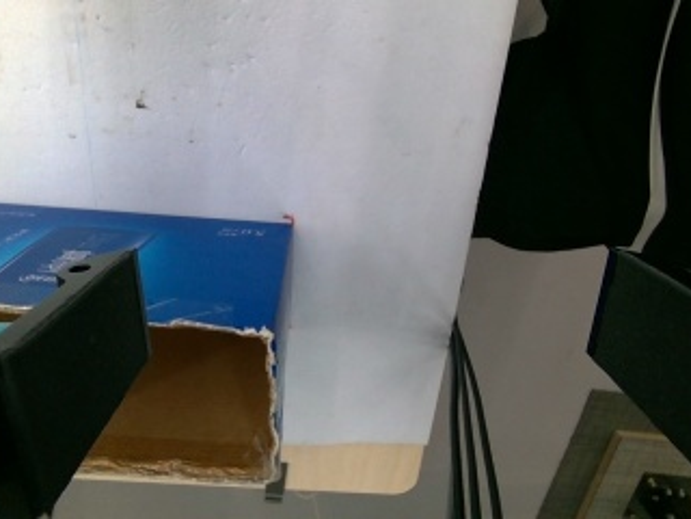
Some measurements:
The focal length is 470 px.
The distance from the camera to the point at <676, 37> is 37 cm.
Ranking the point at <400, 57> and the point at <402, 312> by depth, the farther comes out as the point at <402, 312>.
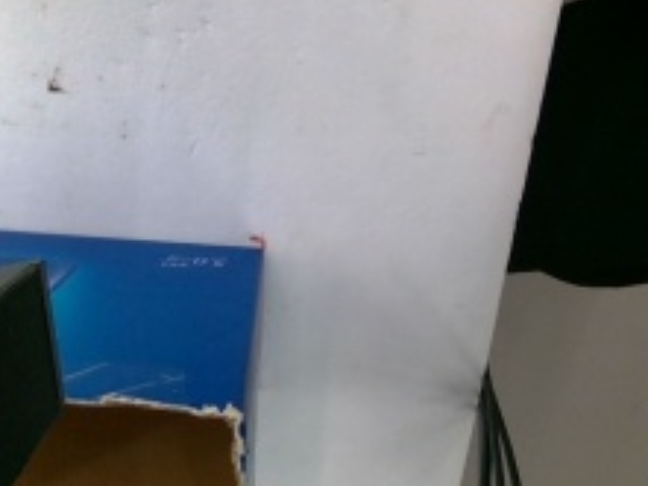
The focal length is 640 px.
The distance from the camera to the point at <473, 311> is 38 cm.
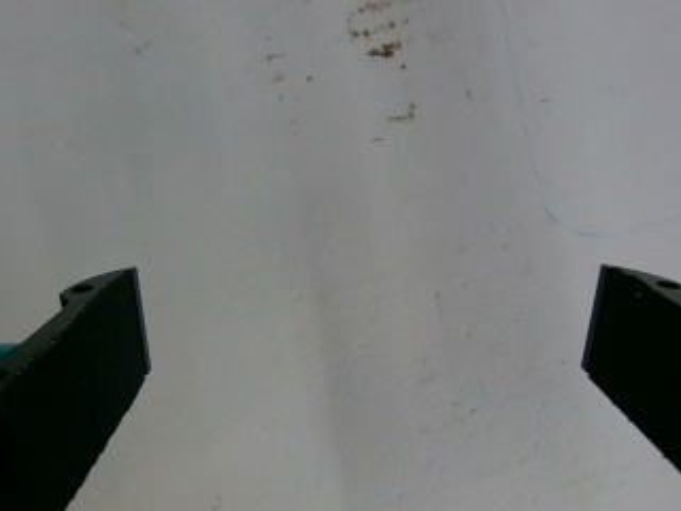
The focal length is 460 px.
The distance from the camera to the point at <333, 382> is 24 cm.
